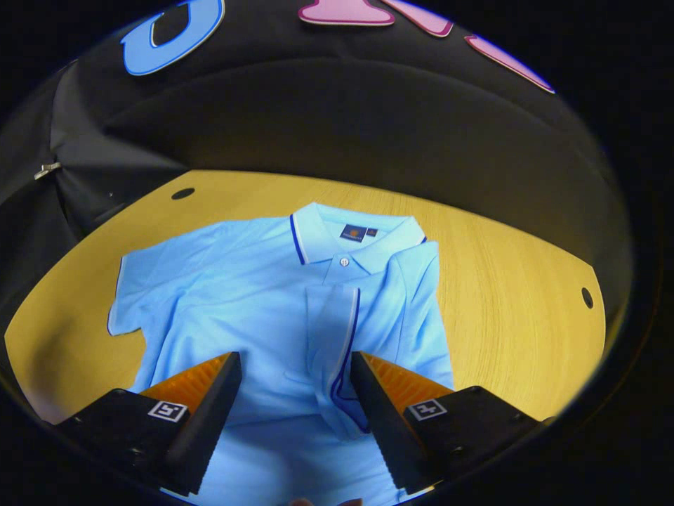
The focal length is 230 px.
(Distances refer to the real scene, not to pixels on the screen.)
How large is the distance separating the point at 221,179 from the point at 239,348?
39.0 cm

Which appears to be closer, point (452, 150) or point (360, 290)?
point (360, 290)

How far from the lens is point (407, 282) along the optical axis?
0.22 m

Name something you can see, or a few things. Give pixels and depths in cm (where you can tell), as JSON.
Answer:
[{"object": "collar", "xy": [357, 239], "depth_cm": 27.8}, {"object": "light blue short-sleeved polo shirt", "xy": [265, 309], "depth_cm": 18.5}, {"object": "yellow wooden table", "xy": [511, 282]}]

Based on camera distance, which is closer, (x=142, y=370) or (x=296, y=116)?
(x=142, y=370)

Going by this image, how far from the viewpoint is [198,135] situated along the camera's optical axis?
33.7 centimetres

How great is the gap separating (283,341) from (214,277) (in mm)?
109

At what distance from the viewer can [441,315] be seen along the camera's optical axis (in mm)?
195

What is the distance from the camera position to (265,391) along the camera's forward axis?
0.420ft

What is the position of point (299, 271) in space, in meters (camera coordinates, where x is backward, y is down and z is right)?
(-0.228, 0.022, -0.038)

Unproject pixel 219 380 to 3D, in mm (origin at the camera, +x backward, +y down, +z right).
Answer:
(-91, 79, -59)

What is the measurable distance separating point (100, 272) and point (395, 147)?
1.586 ft

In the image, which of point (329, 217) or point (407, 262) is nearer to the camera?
point (407, 262)

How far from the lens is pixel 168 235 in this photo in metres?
0.26

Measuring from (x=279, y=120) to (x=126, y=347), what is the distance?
1.332 feet

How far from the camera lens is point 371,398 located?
3.79 inches

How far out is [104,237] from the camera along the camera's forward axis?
0.788 ft

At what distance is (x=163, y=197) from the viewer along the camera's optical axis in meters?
0.34
